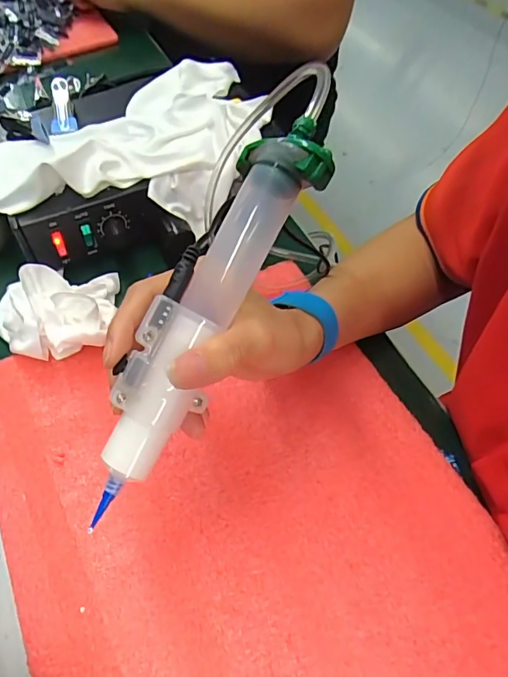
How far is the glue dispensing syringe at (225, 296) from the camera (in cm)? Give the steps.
Edges: (317, 143), (91, 529)
Actual span ≈ 20.1 cm
Span in the image = √((317 − 91)² + (529 − 143)²) = 447 px
Focal length ≈ 470 px
Depth = focal length × actual span / span in the image = 470 × 20.1 / 447 = 21.1 cm
